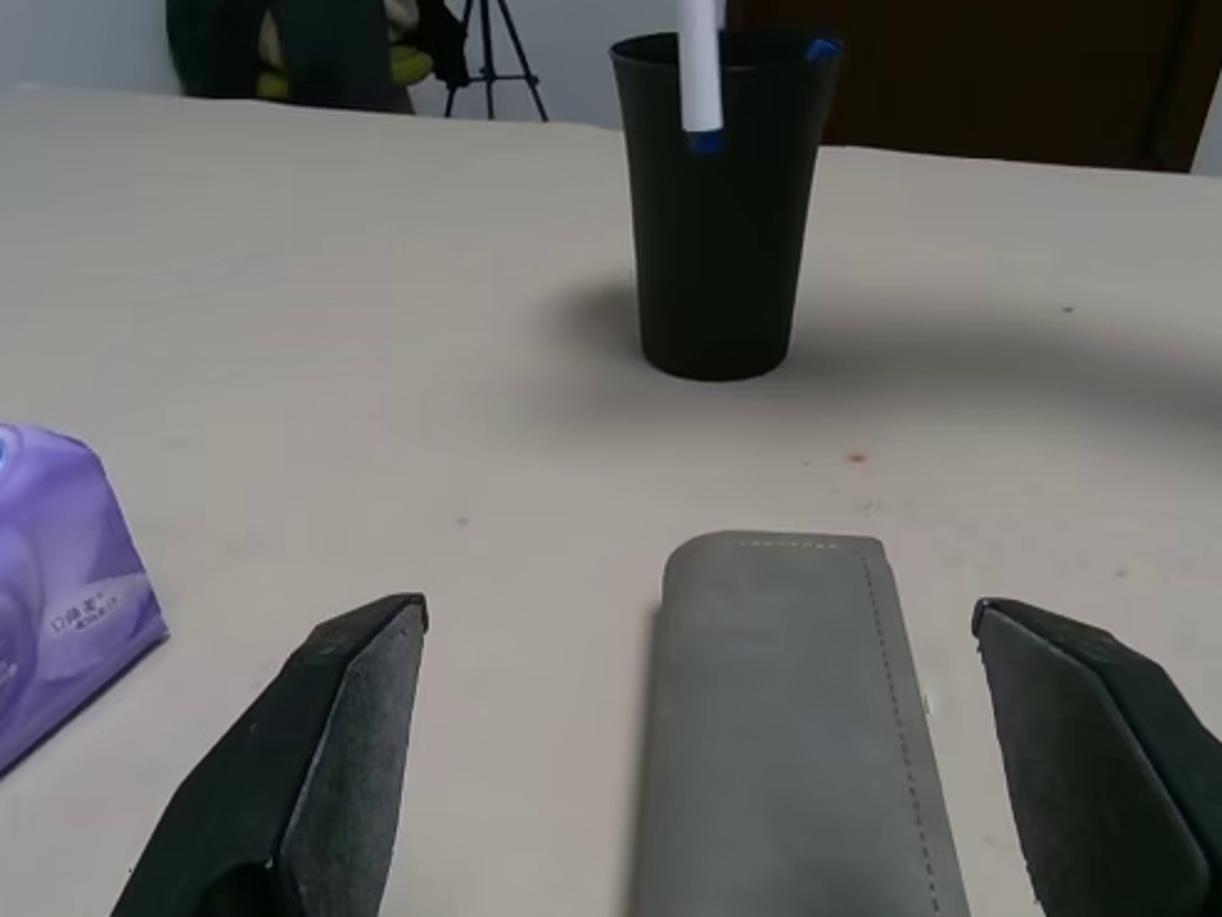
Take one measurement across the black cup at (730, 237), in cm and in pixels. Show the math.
Real size: about 13.1 cm
Endpoints: (725, 36), (734, 378)
Size in pixels = sqrt((734 - 725)^2 + (378 - 36)^2) = 342 px
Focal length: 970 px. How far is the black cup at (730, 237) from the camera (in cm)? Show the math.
Distance = focal length * real size / size in pixels = 970 * 13.1 / 342 = 37.2 cm
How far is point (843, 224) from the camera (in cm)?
53.6
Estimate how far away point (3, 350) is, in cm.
42.9
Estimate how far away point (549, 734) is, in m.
0.230
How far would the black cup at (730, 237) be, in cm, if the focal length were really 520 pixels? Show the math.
Distance = focal length * real size / size in pixels = 520 * 13.1 / 342 = 19.9 cm
